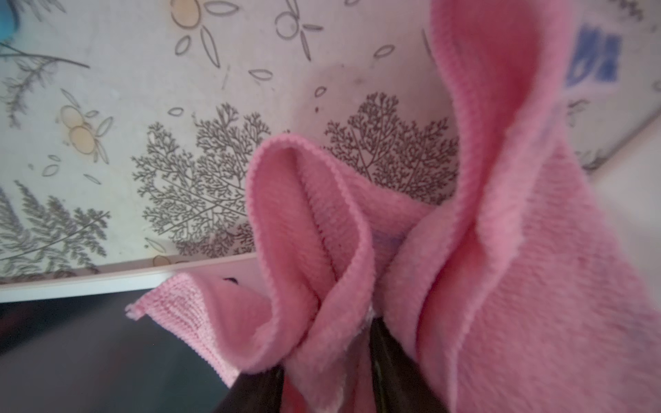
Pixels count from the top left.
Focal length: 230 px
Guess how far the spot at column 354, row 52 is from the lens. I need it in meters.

0.071 metres, roughly.

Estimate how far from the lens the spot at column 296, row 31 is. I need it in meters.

I'd say 0.071 metres.

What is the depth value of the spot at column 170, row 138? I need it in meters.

0.085 metres, roughly.

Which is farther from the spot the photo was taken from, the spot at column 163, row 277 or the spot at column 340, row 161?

The spot at column 163, row 277 is the more distant one.

